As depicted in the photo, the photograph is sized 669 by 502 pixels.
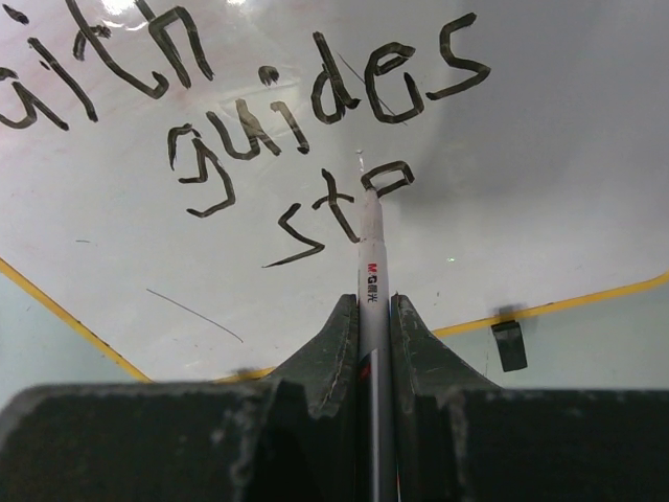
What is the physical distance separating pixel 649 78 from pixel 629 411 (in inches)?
5.96

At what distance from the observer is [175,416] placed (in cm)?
3.4

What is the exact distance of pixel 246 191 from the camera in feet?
0.579

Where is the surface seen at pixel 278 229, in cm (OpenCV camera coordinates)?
(-2.2, -0.9, 18.9)

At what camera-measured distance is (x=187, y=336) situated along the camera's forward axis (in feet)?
0.780

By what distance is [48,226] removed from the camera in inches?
7.51

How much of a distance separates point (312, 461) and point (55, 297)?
0.728 feet

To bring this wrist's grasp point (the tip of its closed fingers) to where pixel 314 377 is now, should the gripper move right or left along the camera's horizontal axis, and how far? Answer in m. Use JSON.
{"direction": "left", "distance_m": 0.018}

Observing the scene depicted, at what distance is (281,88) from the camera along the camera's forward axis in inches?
5.84

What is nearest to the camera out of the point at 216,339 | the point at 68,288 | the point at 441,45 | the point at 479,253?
the point at 441,45

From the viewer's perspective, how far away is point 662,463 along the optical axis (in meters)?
0.029

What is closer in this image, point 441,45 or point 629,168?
point 441,45

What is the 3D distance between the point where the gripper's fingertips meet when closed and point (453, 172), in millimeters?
59

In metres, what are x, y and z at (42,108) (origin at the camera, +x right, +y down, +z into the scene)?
(-0.095, -0.047, 0.157)

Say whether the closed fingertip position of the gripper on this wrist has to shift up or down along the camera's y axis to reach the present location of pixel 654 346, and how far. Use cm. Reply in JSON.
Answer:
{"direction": "down", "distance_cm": 3.2}

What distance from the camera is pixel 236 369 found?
0.847 ft

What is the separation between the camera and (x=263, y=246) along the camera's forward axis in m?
0.195

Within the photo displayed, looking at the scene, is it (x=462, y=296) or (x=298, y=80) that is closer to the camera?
(x=298, y=80)

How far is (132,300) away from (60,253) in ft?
0.119

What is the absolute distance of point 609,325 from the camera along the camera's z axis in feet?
0.732

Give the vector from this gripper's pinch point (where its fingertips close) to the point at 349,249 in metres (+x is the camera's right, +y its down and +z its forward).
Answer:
(-0.008, -0.019, 0.046)

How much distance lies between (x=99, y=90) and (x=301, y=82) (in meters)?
0.065

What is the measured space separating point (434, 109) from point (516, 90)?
0.028 m

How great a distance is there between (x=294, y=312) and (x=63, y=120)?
12.1 centimetres

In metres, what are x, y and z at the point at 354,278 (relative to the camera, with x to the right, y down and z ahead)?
(0.010, 0.013, 0.207)

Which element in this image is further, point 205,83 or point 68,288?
point 68,288

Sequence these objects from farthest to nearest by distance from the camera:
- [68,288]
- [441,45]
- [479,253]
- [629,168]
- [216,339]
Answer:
[216,339], [68,288], [479,253], [629,168], [441,45]
